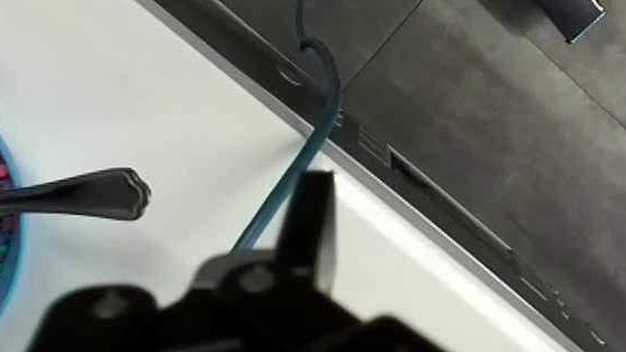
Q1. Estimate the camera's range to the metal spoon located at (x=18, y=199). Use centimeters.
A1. 38.8 centimeters

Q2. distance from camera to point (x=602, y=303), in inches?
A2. 56.6 inches

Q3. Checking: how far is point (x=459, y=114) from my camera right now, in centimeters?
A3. 133.6 centimeters

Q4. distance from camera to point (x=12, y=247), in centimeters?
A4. 41.1 centimeters

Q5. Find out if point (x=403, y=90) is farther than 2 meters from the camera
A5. no

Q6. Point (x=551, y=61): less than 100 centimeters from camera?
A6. no

